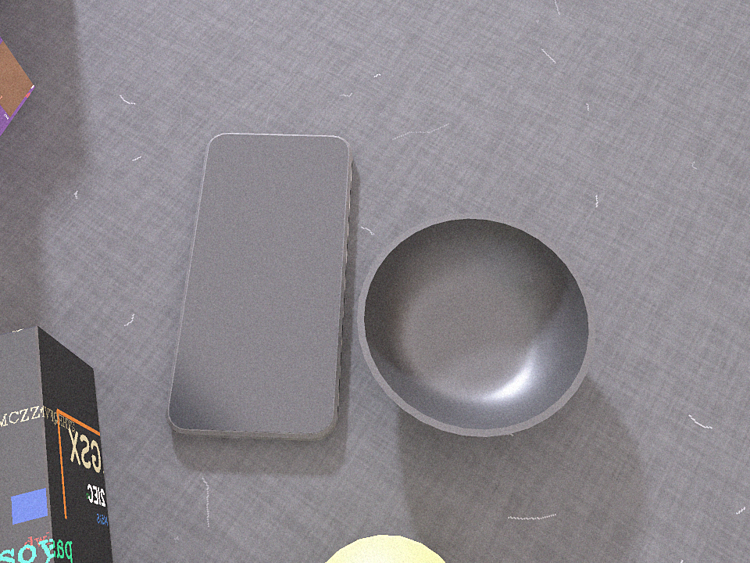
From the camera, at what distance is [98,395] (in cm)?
32.2

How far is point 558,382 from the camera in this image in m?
0.302

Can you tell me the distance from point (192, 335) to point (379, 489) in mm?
109

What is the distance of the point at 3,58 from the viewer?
0.361 m

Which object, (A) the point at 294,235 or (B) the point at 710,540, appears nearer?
(B) the point at 710,540

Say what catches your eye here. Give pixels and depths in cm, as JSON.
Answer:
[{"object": "bowl", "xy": [476, 324], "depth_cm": 33.0}]

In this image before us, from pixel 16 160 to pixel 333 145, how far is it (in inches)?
6.55

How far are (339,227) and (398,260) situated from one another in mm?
40

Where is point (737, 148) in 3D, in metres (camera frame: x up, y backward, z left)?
(0.069, -0.372, -0.190)

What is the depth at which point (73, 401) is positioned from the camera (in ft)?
0.956

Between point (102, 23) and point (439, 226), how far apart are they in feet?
0.783

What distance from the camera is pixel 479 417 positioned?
11.87 inches

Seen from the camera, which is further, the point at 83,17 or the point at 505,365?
the point at 83,17

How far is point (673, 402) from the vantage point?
31.9 cm

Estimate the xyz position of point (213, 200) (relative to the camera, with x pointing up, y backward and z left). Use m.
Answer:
(0.040, -0.352, 0.080)

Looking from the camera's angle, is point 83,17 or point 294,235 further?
point 83,17

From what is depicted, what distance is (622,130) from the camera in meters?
0.377

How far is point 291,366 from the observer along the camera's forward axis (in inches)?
12.53
